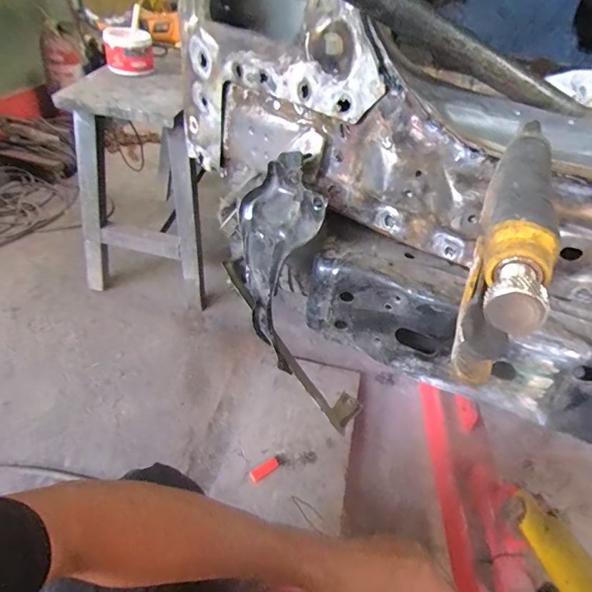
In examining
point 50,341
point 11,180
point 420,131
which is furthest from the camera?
point 11,180

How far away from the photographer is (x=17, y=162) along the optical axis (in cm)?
153.9

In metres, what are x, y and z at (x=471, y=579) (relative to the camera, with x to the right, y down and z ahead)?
(0.281, 0.453, 0.656)

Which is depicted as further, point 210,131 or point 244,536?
point 210,131

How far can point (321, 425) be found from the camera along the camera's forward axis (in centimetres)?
100.4

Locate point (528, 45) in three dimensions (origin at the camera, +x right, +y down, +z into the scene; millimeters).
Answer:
(637, -688, 1126)

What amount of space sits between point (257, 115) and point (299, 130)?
2.15 inches

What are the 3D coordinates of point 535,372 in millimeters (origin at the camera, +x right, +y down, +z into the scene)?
(214, 69, 367)

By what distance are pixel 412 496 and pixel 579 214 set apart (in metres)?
0.809

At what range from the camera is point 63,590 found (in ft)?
1.257

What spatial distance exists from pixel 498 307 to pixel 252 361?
1080 millimetres

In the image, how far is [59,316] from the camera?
120.9 centimetres

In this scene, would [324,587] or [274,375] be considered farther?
[274,375]

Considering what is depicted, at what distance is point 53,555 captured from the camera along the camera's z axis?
0.338 meters

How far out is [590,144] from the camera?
0.308 m

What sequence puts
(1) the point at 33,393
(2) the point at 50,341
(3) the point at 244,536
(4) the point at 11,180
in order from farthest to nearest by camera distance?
(4) the point at 11,180
(2) the point at 50,341
(1) the point at 33,393
(3) the point at 244,536

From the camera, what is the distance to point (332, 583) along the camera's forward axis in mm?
355

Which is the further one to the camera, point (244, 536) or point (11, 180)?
point (11, 180)

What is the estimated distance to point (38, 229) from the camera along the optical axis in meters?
1.446

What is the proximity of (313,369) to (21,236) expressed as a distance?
1.121 meters

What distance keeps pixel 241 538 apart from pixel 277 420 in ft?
2.129

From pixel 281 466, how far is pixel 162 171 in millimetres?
1232

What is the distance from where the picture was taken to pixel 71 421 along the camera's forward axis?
98.9cm
